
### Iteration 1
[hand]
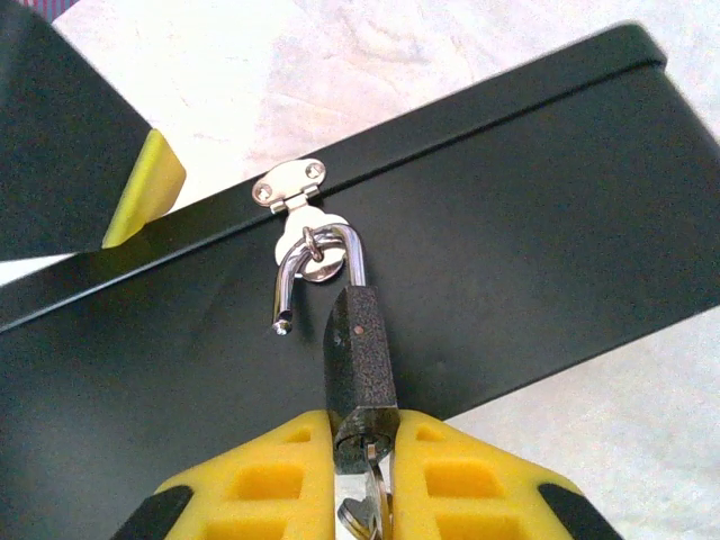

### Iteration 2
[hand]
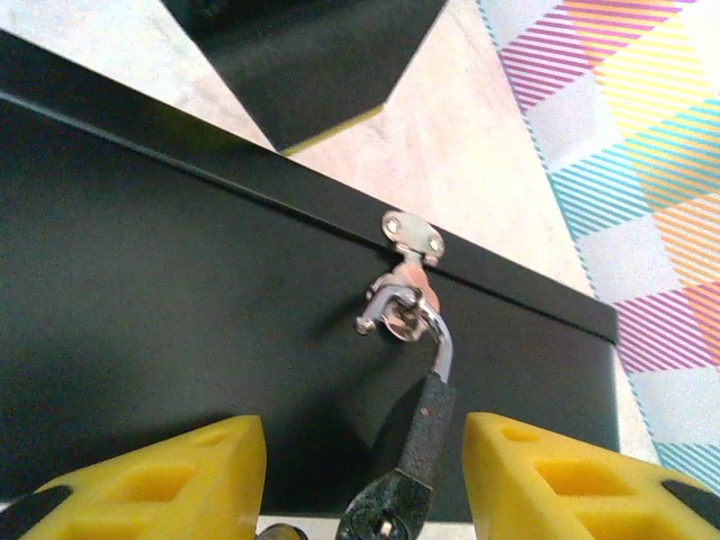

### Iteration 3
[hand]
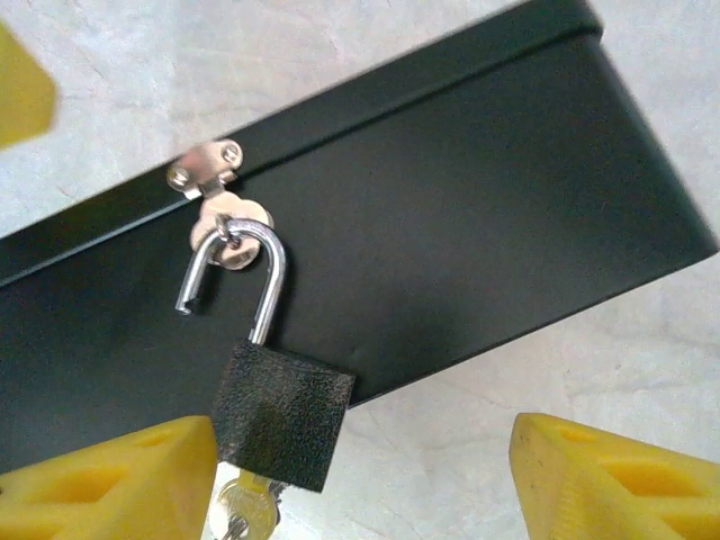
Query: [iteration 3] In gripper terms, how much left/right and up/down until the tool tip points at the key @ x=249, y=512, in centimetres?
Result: 2.8 to the left; 2.9 down
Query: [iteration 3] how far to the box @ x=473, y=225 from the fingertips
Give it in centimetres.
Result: 6.3
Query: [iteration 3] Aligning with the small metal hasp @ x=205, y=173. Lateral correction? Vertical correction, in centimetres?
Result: 4.5 to the left; 4.2 up
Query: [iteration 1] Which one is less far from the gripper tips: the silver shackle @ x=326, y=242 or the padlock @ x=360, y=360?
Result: padlock
